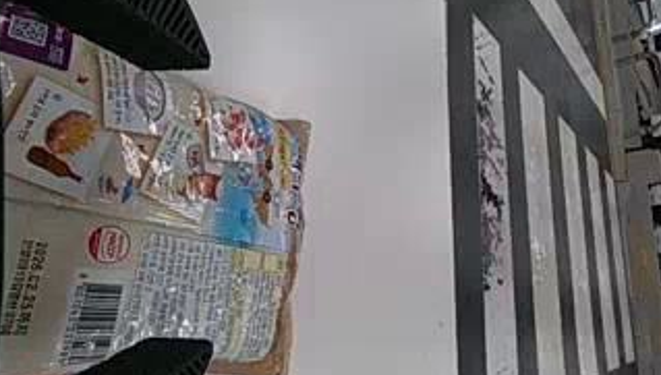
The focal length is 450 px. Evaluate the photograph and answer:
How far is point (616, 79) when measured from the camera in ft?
19.190

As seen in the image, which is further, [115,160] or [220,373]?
[220,373]

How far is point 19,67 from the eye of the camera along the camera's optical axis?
18.5cm

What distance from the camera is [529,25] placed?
3.525 metres

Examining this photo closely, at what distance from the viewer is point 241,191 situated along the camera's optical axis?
25.2 cm

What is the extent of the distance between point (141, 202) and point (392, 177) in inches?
10.64

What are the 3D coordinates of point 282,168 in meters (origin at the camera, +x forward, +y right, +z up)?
(0.280, -0.028, 0.011)

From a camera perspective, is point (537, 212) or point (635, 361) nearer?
point (537, 212)

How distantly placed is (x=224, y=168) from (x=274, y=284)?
0.071 metres

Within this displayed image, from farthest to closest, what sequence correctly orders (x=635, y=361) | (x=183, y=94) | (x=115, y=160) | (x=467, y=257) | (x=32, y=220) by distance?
(x=635, y=361)
(x=467, y=257)
(x=183, y=94)
(x=115, y=160)
(x=32, y=220)

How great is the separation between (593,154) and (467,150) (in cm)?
323.3

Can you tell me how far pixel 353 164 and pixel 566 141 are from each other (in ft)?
13.414

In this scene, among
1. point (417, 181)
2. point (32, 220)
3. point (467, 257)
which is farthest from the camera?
point (467, 257)

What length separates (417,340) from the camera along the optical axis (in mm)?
424

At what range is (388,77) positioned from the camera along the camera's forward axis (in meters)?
0.461

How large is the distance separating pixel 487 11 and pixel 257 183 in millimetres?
3027

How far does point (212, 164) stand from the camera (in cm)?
24.0

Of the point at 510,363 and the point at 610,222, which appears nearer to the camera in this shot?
the point at 510,363

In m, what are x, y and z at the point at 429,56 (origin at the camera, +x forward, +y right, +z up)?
(0.534, 0.120, 0.157)

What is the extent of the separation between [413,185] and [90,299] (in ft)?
1.088

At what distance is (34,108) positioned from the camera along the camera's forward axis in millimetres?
184

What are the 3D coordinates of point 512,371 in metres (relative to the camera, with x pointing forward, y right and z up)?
(2.319, 0.991, -1.006)

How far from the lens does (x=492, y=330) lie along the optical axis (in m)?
2.209
